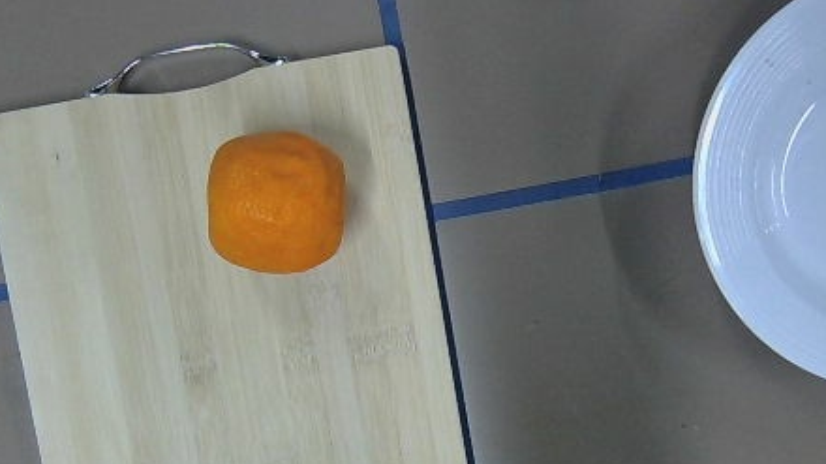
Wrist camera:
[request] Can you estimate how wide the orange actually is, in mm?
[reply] 67 mm
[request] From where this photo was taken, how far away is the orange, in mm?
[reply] 414 mm
